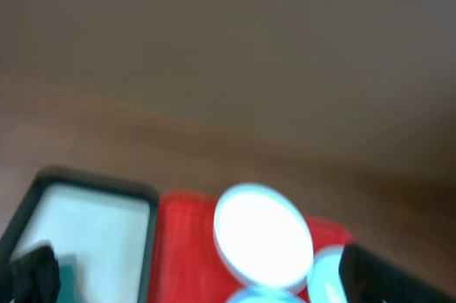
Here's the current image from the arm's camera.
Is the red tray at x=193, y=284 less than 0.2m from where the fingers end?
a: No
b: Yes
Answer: a
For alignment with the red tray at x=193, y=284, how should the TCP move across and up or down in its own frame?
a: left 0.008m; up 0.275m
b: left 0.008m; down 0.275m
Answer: b
